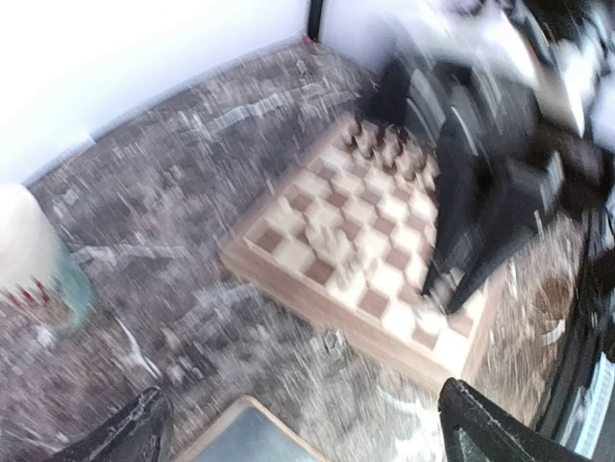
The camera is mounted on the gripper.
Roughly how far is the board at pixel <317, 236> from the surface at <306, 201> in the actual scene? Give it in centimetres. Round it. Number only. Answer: 5
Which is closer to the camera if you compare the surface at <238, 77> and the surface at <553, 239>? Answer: surface at <553, 239>
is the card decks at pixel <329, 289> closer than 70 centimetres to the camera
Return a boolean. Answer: Can't see any card decks
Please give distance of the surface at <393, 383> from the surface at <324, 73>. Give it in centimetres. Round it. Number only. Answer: 53
